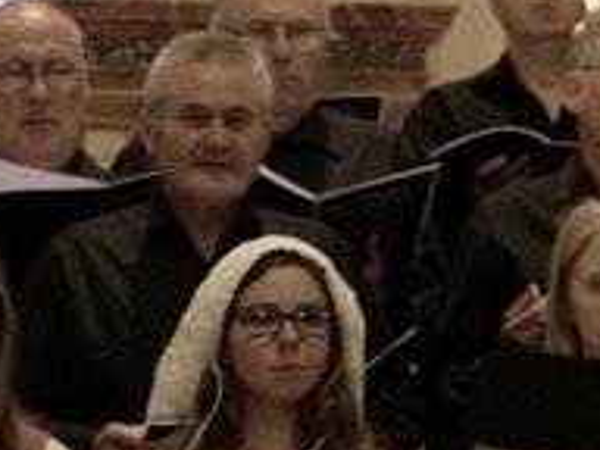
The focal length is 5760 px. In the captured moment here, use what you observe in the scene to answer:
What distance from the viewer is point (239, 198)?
881 cm

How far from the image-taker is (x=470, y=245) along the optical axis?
904cm

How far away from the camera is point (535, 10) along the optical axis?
1042 centimetres

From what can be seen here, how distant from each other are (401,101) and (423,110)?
295 cm

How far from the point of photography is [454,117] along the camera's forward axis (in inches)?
413

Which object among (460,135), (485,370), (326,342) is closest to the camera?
(485,370)

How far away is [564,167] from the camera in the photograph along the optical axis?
9457 mm

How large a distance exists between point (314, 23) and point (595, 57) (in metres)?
0.92

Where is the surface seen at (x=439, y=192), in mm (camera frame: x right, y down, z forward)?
(231, -55, 9588)

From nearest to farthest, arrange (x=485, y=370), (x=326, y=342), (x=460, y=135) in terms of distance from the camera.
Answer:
1. (x=485, y=370)
2. (x=326, y=342)
3. (x=460, y=135)

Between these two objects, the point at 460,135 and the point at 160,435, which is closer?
the point at 160,435

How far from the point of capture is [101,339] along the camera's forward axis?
28.1 feet

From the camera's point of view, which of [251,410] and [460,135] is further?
[460,135]

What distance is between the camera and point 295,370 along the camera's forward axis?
25.7 ft

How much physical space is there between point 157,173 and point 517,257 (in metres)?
0.57

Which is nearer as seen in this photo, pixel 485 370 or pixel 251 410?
pixel 485 370

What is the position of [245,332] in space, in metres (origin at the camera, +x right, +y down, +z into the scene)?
(-0.07, 0.15, 7.85)

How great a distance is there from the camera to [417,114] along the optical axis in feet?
35.1

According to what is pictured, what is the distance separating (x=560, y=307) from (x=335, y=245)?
2.19 feet

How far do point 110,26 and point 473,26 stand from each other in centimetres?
237

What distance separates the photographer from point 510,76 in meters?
10.5

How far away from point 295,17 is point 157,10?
348cm

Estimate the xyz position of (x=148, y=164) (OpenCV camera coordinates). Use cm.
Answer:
(-26, -11, 995)
